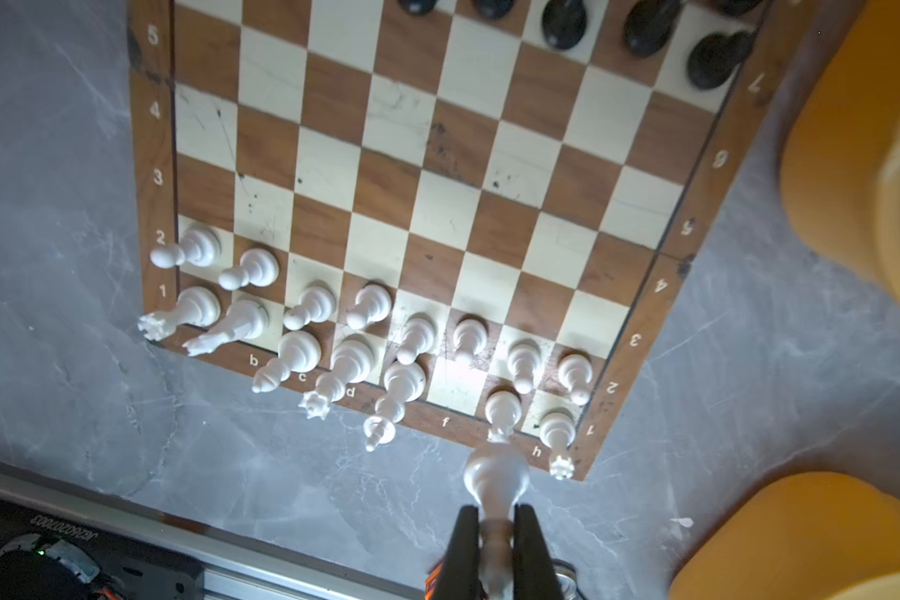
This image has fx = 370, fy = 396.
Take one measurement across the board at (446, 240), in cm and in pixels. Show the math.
True size ≈ 25.1 cm
Opposite edges: (140, 240), (702, 240)
Size in pixels = 702 − 140 = 562 px
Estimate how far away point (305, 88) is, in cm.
14.3
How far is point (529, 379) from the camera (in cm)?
16.1
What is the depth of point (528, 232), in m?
0.15
